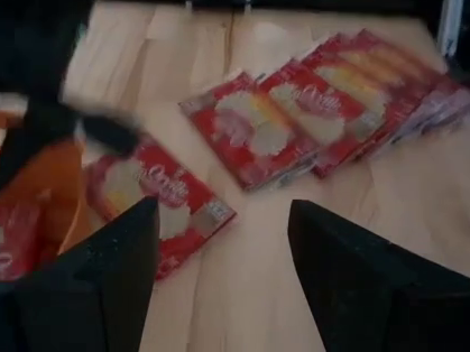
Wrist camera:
Tell me the gap between the fingertips and the popcorn bag at (147, 174). Answer in centimetres. Leave out the unit.
30.7
